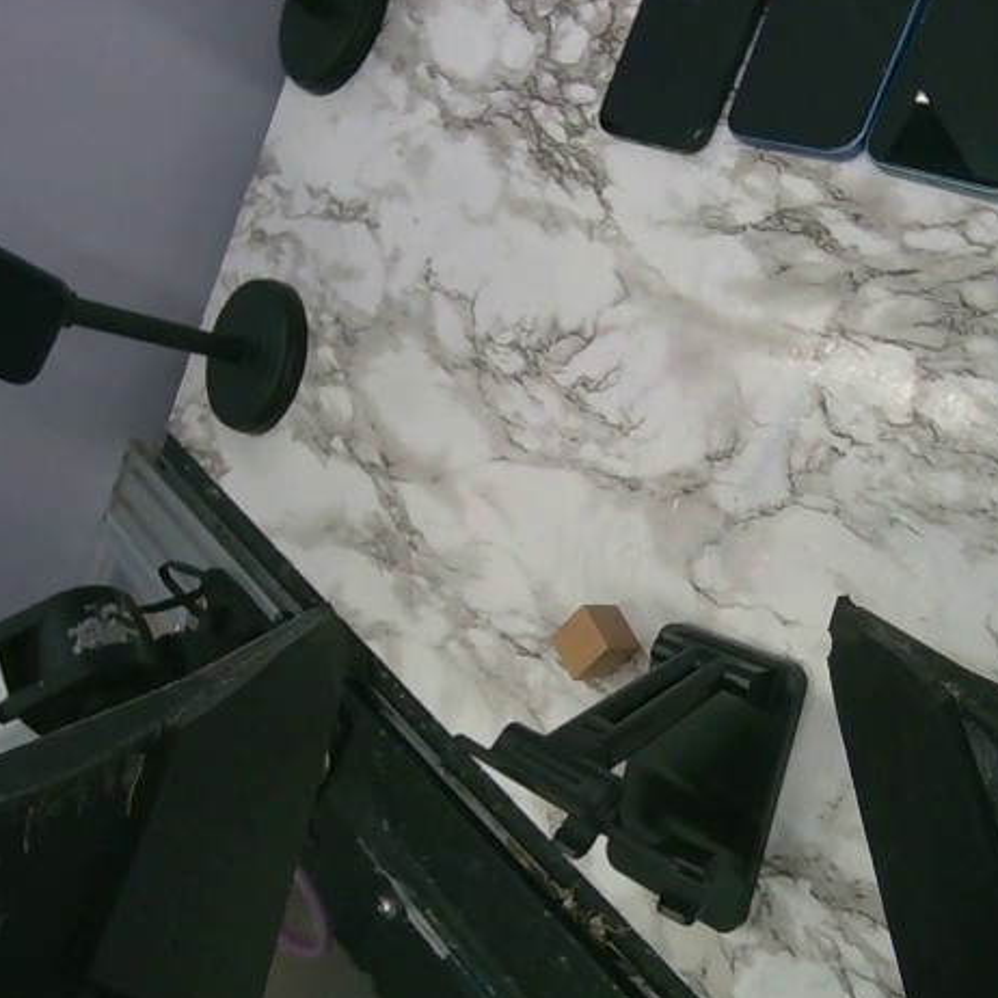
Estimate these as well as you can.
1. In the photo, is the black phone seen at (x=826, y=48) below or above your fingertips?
above
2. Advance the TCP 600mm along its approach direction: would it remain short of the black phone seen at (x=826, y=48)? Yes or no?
no
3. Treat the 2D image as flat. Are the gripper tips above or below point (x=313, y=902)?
above
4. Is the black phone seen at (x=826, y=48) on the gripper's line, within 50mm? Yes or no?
no
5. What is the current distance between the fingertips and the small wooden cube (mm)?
228
